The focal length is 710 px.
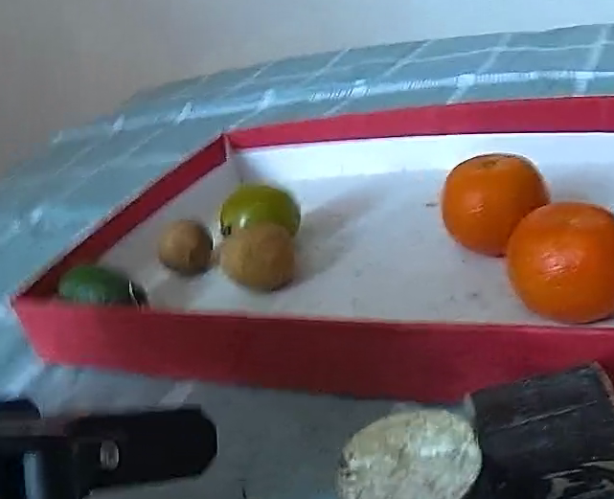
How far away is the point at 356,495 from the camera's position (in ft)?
0.45

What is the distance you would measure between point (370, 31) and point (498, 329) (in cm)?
80.7

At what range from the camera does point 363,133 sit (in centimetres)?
38.4

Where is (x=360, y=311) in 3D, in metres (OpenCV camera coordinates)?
(0.020, 0.023, 0.266)

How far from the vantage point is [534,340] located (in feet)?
0.57

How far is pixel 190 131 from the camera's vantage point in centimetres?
59.9

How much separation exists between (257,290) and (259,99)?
352mm

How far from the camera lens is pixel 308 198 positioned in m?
0.38

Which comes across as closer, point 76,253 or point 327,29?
point 76,253

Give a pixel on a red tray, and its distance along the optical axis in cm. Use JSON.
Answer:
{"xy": [429, 351], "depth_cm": 19.4}

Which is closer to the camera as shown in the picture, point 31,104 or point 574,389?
point 574,389

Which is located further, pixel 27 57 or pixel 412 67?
pixel 27 57

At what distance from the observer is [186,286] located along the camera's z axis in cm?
32.5

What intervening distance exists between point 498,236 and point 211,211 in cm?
18.7

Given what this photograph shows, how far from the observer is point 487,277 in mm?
263

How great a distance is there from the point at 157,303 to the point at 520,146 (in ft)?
0.62

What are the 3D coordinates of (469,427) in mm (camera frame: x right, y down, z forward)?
(35, 38, 147)

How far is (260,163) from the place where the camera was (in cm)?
41.8
